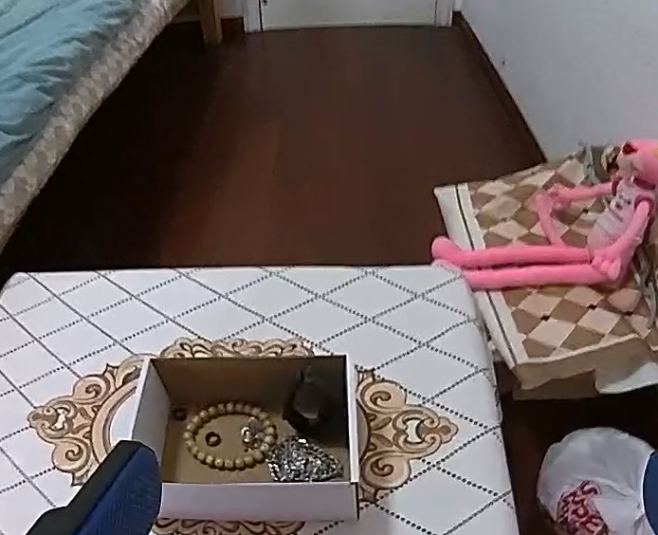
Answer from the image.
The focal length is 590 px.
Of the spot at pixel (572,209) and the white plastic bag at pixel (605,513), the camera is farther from the spot at pixel (572,209).
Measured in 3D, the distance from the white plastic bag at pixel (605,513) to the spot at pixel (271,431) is 47.9 centimetres.
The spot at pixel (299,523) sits 44.2 centimetres from the camera.
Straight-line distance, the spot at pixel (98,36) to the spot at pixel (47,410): 93.4 centimetres.
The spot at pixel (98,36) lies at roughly 116.0 centimetres from the camera.
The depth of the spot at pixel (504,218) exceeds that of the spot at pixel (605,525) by 39.7 centimetres.
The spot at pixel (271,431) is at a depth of 50.2 centimetres.
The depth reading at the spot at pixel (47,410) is 53.1 centimetres.
